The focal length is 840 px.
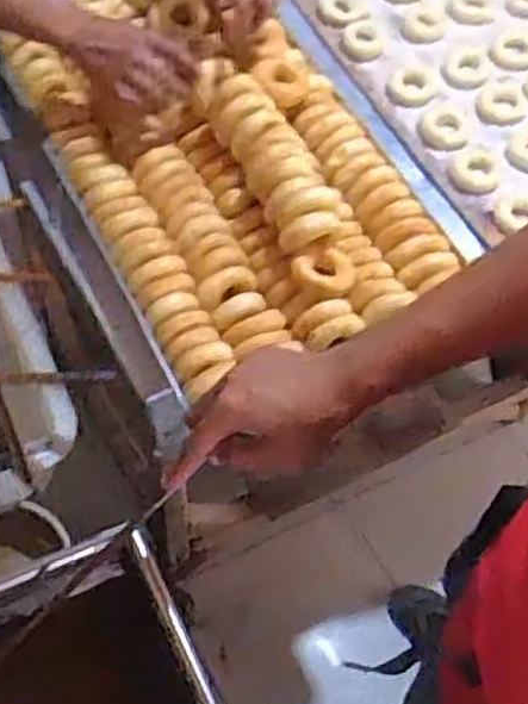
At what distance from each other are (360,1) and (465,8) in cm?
15.2

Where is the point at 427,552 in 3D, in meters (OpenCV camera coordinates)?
(0.303, 0.381, 1.584)

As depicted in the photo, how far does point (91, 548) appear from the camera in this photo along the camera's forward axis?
0.71 m

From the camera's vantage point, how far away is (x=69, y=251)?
3.469 ft

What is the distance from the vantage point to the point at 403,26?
1.30 metres

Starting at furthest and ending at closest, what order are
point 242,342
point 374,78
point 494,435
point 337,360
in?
point 494,435, point 374,78, point 242,342, point 337,360

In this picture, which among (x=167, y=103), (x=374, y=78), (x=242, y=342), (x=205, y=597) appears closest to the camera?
(x=242, y=342)

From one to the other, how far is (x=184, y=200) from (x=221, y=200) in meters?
0.04

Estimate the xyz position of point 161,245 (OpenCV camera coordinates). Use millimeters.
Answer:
(-121, -117, 984)

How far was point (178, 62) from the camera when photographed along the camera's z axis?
3.403 ft

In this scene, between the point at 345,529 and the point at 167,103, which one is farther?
the point at 345,529

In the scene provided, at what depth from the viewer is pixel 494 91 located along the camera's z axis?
1.24 meters

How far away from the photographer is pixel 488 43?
1.29m

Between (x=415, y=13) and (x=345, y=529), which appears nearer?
(x=415, y=13)

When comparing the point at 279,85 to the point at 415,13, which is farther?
the point at 415,13

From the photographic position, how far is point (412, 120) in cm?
119.2

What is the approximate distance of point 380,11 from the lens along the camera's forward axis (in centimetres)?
131.1

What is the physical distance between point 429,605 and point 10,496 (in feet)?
3.31

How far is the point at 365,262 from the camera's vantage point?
976 millimetres

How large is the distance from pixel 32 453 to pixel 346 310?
37.2 centimetres

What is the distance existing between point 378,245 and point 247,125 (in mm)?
202

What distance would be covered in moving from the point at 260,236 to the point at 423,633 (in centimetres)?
87.1

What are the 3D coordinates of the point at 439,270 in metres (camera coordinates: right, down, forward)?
(0.188, -0.083, 0.982)
